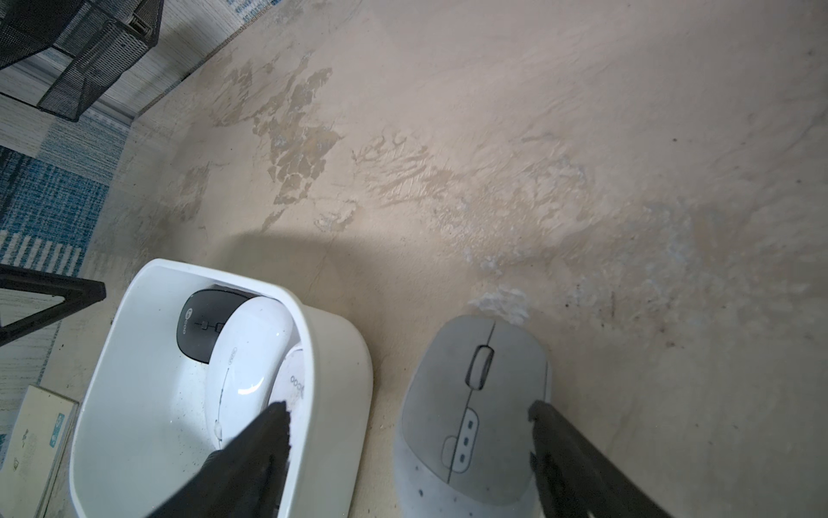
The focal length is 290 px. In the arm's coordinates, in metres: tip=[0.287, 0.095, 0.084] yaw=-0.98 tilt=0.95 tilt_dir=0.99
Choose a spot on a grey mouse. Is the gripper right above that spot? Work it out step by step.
Grey mouse: at (475, 403)
Where the gripper would land: (450, 413)
Gap right in the image ~ 0.010 m
Gap up in the image ~ 0.004 m
Image right, in the arm's axes = (cos(yaw), sin(yaw)) = (cos(-0.98), sin(-0.98)) = (0.557, -0.830)
Image up, in the arm's axes = (-sin(yaw), cos(yaw)) = (0.830, 0.557)
Move = gap right * image right + gap up * image up = 0.010 * (0.557, -0.830) + 0.004 * (0.830, 0.557) = (0.009, -0.006) m
New position = tip + move = (0.287, 0.095) + (0.009, -0.006) = (0.296, 0.089) m
Length of the move = sqrt(0.009**2 + (-0.006)**2) = 0.011 m
Lined up (within 0.02 m)? 0.011 < 0.02, so yes
